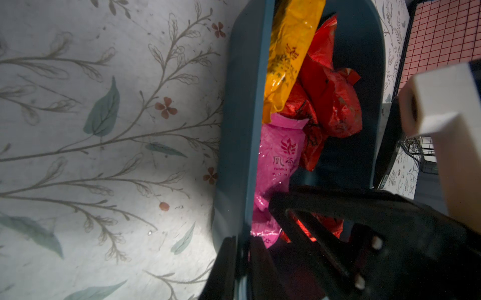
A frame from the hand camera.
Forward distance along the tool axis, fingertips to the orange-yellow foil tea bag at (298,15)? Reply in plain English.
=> The orange-yellow foil tea bag lies ahead of the gripper tips, along the gripper axis, by 6 centimeters.
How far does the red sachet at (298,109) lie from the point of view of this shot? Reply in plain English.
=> The scene depth at the red sachet at (298,109) is 14 centimeters.
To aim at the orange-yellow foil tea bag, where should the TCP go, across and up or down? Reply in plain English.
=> Relative to where the gripper currently aims, the orange-yellow foil tea bag lies 3 centimeters right and 11 centimeters up.
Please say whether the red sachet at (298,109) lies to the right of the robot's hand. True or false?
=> True.
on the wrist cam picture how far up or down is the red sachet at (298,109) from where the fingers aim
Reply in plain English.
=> The TCP, moving up or down in the tool frame to center on the red sachet at (298,109), needs to go 5 centimeters up.
